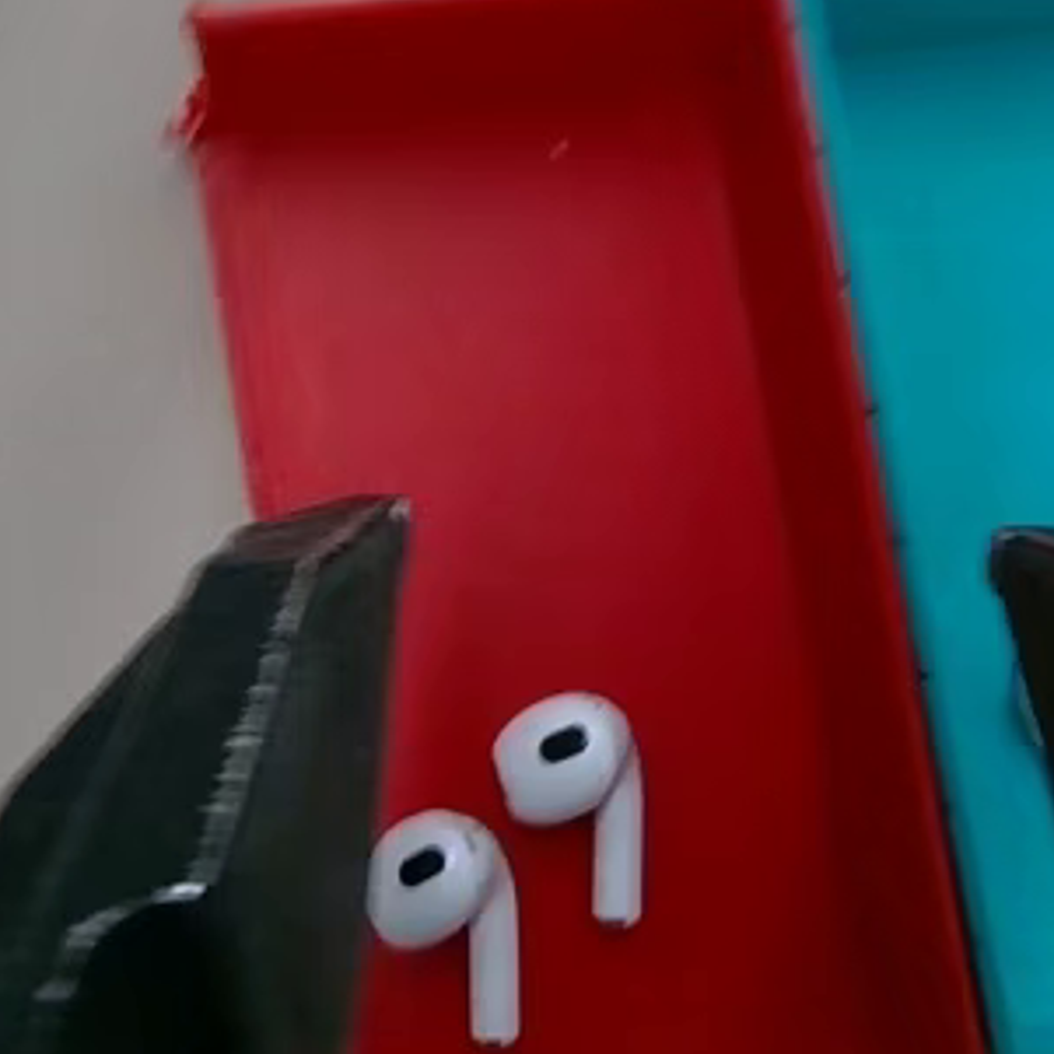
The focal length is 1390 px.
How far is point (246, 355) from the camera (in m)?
0.183
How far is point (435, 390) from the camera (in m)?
0.189
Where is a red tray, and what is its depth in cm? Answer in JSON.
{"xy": [530, 271], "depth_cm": 19.3}
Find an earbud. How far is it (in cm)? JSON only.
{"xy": [569, 761], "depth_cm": 17.7}
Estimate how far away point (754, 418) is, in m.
0.197
